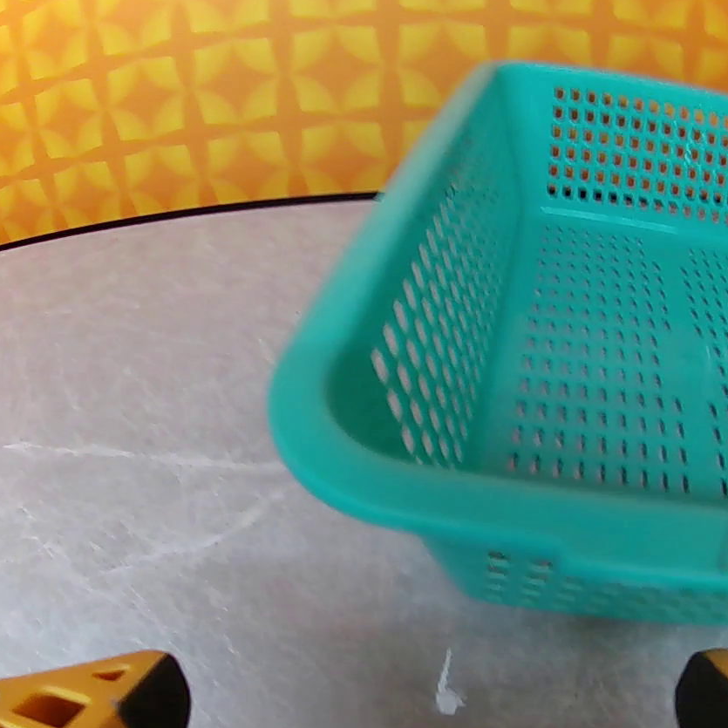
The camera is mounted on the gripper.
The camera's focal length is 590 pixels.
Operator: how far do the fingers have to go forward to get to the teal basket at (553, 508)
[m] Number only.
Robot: 0.020
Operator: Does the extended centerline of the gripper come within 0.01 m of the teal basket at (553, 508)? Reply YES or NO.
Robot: NO.
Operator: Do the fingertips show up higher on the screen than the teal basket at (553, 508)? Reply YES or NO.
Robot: NO.
